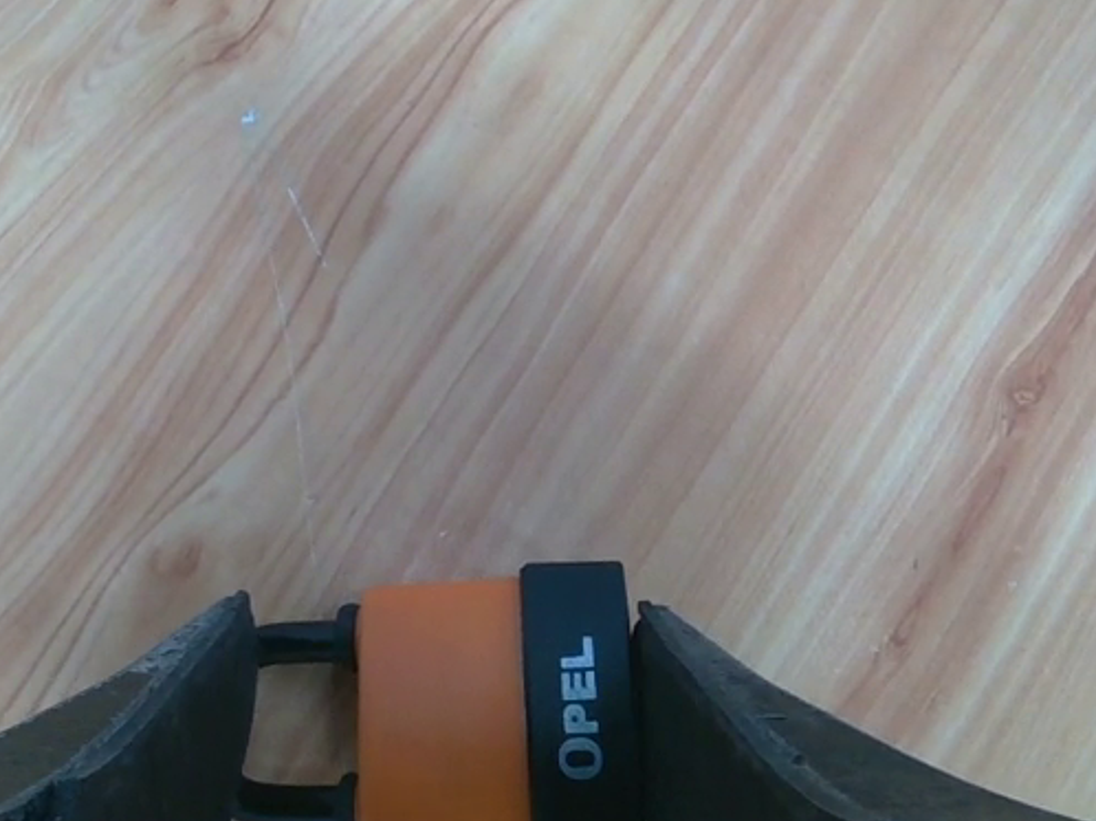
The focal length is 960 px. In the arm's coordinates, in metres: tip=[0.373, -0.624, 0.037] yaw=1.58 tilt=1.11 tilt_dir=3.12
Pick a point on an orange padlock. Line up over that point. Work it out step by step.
Orange padlock: at (445, 734)
Going straight down, the gripper lands at: (444, 622)
Offset right in the image ≈ 0.000 m
Offset up in the image ≈ -0.017 m
Image right, in the arm's axes = (cos(yaw), sin(yaw)) = (cos(1.58), sin(1.58)) = (-0.009, 1.000)
Image up, in the arm's axes = (-sin(yaw), cos(yaw)) = (-1.000, -0.009)
Move = offset right * image right + offset up * image up = 0.000 * (-0.009, 1.000) + (-0.017) * (-1.000, -0.009) = (0.017, 0.000) m
New position = tip + move = (0.373, -0.624) + (0.017, 0.000) = (0.390, -0.624) m
Distance to move = sqrt(0.017^2 + 0.000^2) = 0.017 m
Lined up before moving (within 0.02 m)? 0.017 < 0.02, so yes
